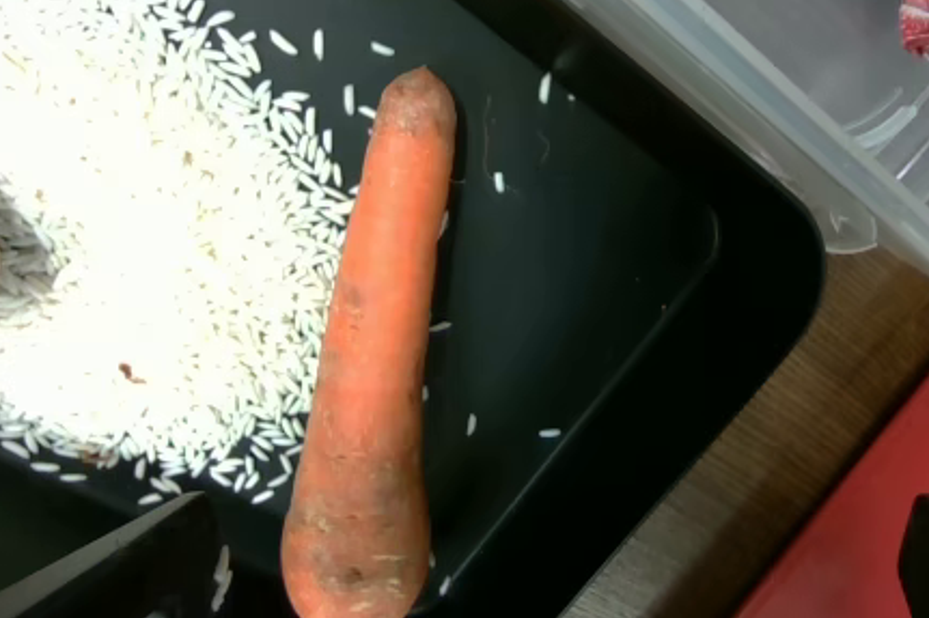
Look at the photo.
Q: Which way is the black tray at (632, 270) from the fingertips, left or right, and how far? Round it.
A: Estimate: 2 cm to the right.
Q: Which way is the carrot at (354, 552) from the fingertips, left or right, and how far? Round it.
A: Estimate: 5 cm to the left.
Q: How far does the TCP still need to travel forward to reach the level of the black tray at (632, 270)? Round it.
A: That'd be 11 cm.
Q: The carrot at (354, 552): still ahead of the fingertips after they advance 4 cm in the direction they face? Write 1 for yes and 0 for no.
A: 1
